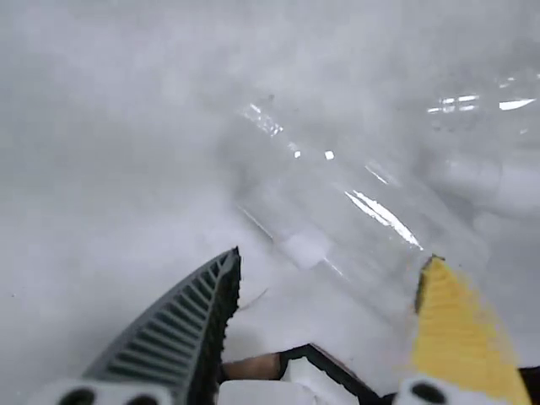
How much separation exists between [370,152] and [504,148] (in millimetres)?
58

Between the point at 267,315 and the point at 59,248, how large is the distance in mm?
108

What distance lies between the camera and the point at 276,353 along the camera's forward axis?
20.9 centimetres

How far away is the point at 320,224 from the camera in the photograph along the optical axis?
0.181 metres

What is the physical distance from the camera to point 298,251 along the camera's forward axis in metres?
0.185

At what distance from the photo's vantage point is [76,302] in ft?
0.642

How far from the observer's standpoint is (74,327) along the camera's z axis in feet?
0.659

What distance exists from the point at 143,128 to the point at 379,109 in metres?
0.101

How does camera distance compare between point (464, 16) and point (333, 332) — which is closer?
point (464, 16)

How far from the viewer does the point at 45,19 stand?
0.493ft

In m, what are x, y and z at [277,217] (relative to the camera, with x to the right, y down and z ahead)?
(0.003, 0.006, 0.179)

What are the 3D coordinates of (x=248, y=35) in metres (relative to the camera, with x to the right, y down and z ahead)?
(-0.009, -0.067, 0.150)

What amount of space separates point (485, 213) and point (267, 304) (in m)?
0.113

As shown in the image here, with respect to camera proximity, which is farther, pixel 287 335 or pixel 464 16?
pixel 287 335

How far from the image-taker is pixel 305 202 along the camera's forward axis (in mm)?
177

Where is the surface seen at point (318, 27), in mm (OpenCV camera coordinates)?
(18, -69, 149)

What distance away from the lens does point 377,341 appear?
20.3 centimetres

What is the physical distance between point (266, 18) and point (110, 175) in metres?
0.095

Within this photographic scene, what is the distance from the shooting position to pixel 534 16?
14.7cm

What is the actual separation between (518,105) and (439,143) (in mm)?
35
